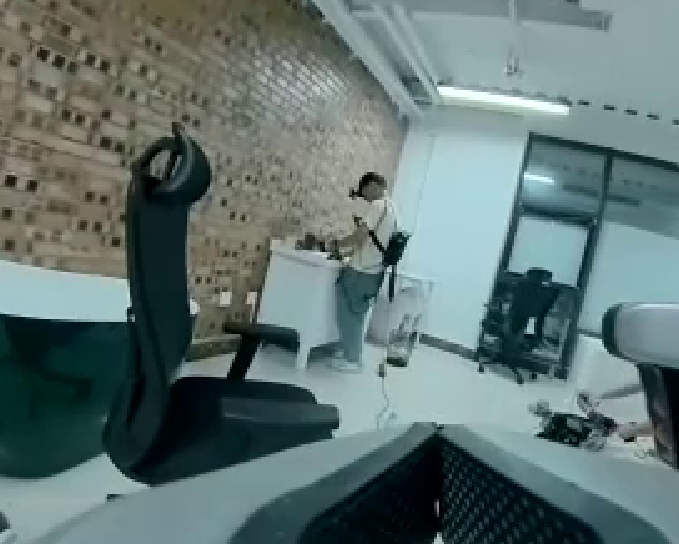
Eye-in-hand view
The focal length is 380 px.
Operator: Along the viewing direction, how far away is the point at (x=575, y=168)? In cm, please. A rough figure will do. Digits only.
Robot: 346
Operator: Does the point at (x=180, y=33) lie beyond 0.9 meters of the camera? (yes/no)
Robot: yes
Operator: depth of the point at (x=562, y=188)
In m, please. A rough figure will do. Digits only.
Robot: 3.52
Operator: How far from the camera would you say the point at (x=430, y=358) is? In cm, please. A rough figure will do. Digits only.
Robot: 355
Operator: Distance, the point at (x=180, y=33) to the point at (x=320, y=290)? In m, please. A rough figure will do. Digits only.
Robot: 1.71
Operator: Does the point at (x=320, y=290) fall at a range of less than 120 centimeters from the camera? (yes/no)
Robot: no
